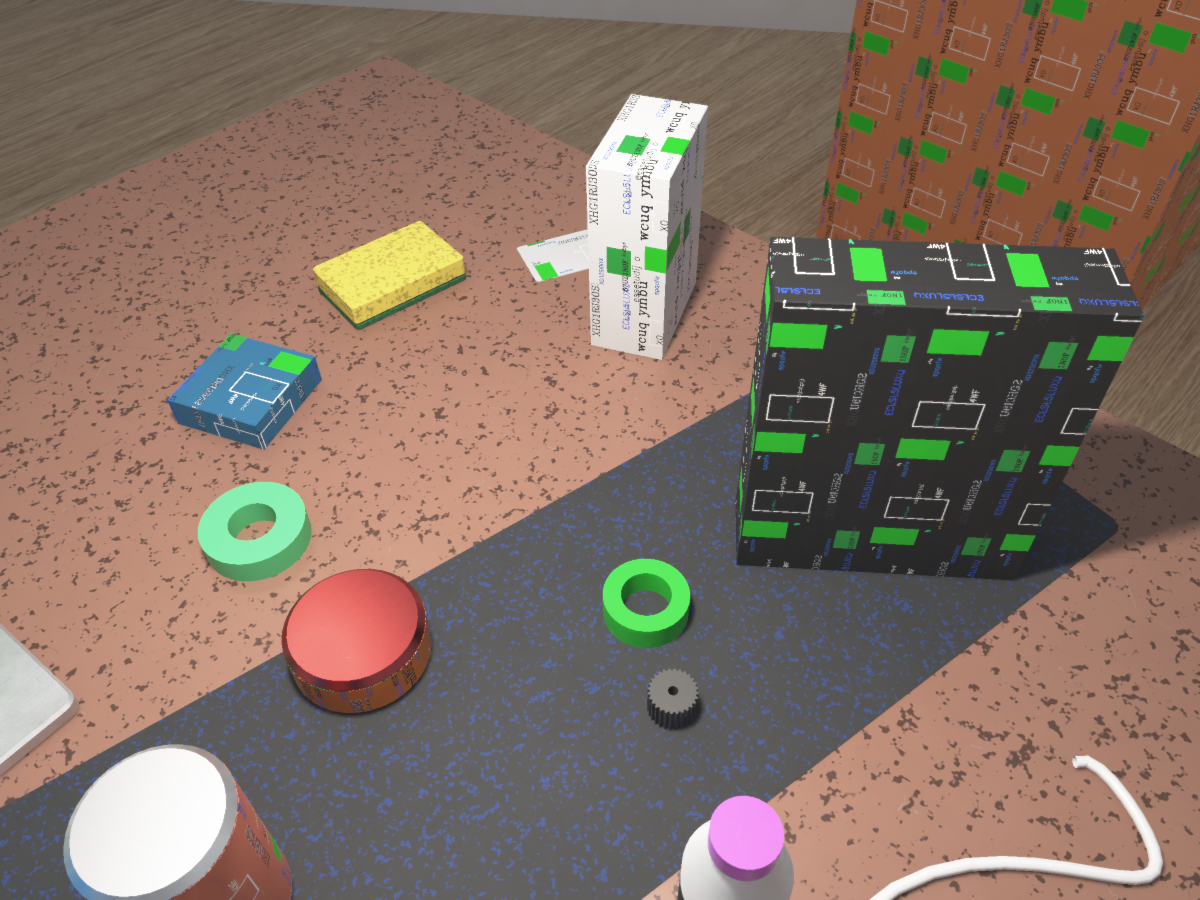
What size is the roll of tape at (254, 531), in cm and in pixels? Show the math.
True span ≈ 6.9 cm
Edges: (206, 556), (304, 507)
Span in the image = √((304 − 206)² + (556 − 507)²) = 110 px
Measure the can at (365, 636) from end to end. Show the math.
True span ≈ 8.3 cm
Edges: (290, 670), (424, 611)
Span in the image = √((424 − 290)² + (670 − 611)²) = 146 px
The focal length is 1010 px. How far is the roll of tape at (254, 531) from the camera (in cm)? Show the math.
Distance = focal length × true span / span in the image = 1010 × 6.9 / 110 = 63.4 cm
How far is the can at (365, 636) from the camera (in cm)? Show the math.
Distance = focal length × true span / span in the image = 1010 × 8.3 / 146 = 57.4 cm
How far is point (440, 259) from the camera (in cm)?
85.3
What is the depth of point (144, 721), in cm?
59.5
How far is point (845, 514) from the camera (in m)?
0.62
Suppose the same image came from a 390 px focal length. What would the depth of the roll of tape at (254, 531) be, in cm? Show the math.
Distance = focal length × true span / span in the image = 390 × 6.9 / 110 = 24.5 cm
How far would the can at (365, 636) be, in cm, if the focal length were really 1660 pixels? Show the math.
Distance = focal length × true span / span in the image = 1660 × 8.3 / 146 = 94.4 cm
